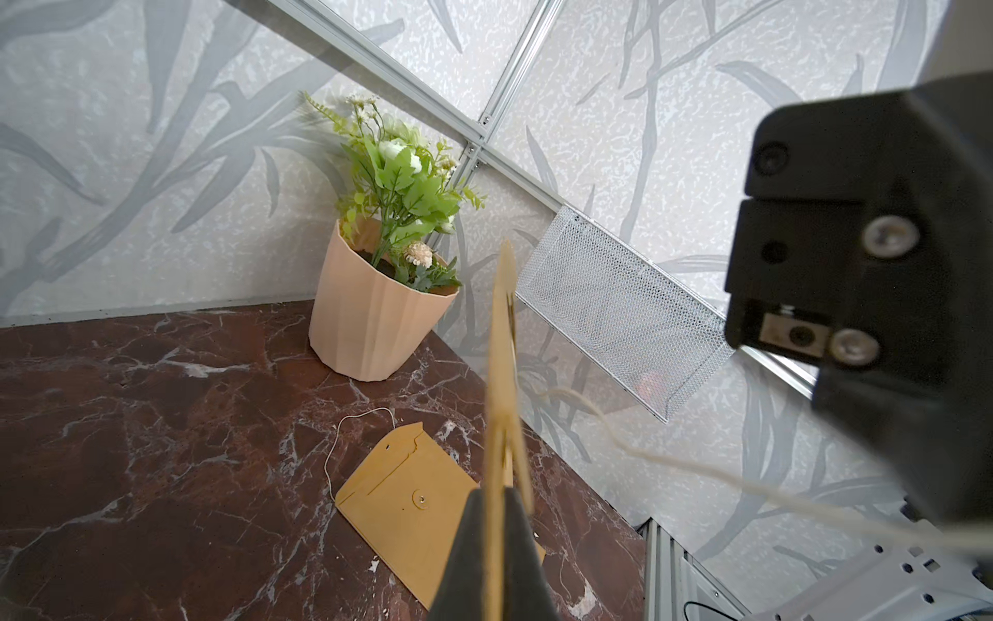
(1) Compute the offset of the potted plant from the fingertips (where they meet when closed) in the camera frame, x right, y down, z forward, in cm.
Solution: [-13.8, -7.6, 35.6]
